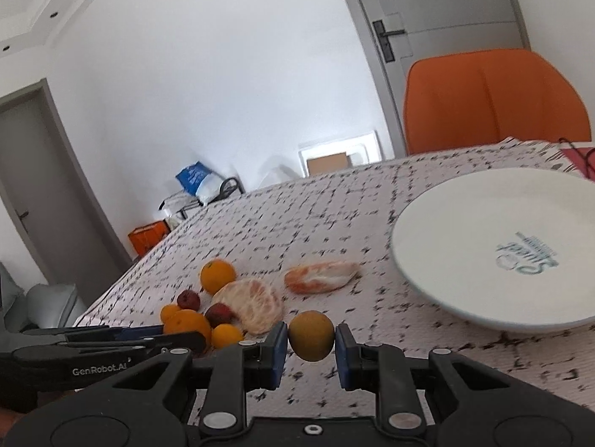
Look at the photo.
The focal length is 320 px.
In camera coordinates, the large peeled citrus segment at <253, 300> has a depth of 10 inches.
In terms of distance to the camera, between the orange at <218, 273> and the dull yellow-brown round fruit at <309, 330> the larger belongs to the orange.
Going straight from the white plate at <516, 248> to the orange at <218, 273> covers 11 inches.
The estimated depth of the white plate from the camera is 8 inches.
